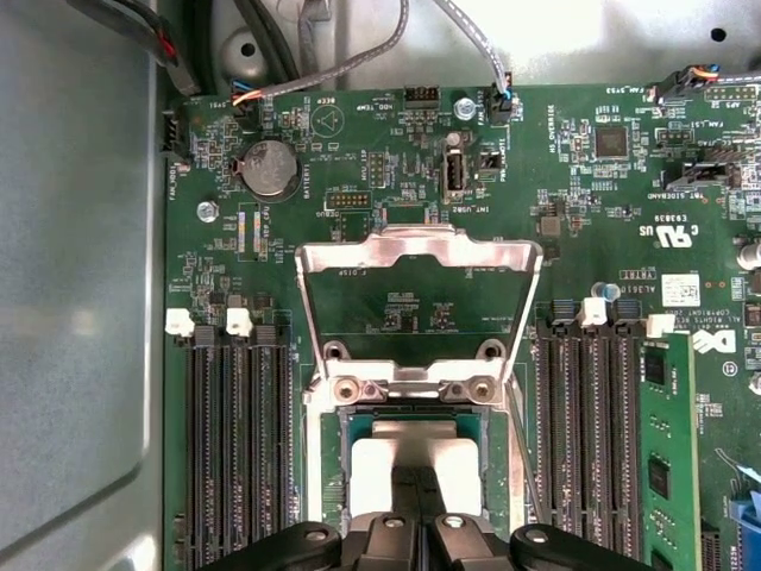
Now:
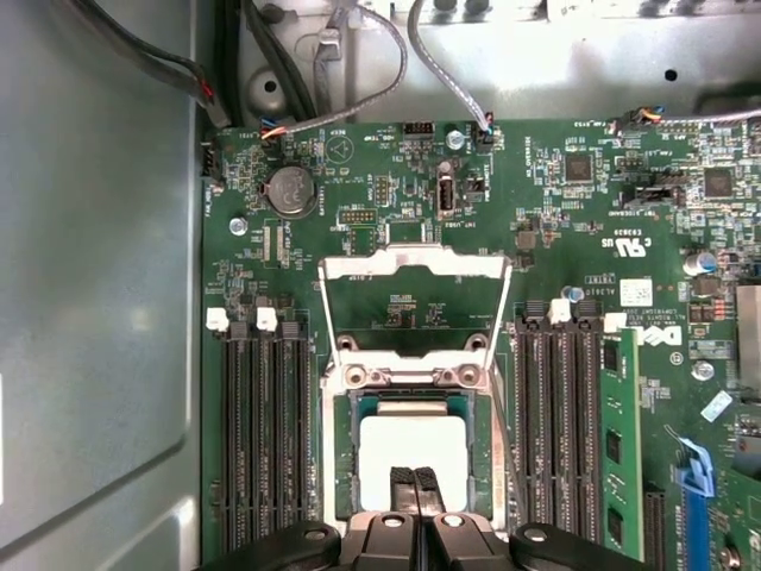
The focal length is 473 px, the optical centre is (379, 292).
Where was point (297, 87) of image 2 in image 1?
[280, 51]
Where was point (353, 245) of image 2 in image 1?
[344, 234]
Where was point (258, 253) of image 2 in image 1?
[231, 244]
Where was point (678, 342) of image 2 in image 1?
[732, 349]
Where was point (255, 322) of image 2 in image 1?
[224, 326]
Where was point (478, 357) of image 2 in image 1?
[493, 367]
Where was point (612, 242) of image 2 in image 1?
[652, 229]
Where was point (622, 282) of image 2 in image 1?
[664, 278]
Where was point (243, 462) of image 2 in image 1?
[212, 491]
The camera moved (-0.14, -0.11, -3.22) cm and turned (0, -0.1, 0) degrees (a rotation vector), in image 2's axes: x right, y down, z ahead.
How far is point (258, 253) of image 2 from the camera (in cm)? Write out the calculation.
Match in image 1: (231, 244)
Lens distortion: small
With the camera's turn undone = (231, 244) rotated by (0, 0.1, 0) degrees = (232, 244)
Shift in x = 232 - 258 = -26 px
Pixels from centre = 232 - 379 = -147 px
Depth = (focal length · move right - pixels from centre · move ahead) / shift = (473 · (-0.14) - (-147) · (-3.22)) / (-26) = (-66.22 - 473.34) / (-26) = -539.56 / (-26) = 20.8 cm
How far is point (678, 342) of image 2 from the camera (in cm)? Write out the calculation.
Match in image 1: (732, 349)
Lens distortion: small
With the camera's turn undone = (732, 349) rotated by (0, 0.1, 0) degrees = (733, 349)
Shift in x = 733 - 678 = 55 px
Pixels from centre = 733 - 379 = 354 px
Depth = (focal length · move right - pixels from centre · move ahead) / shift = (473 · (-0.14) - 354 · (-3.22)) / 55 = (-66.22 - (-1139.88)) / 55 = 1073.66 / 55 = 19.5 cm
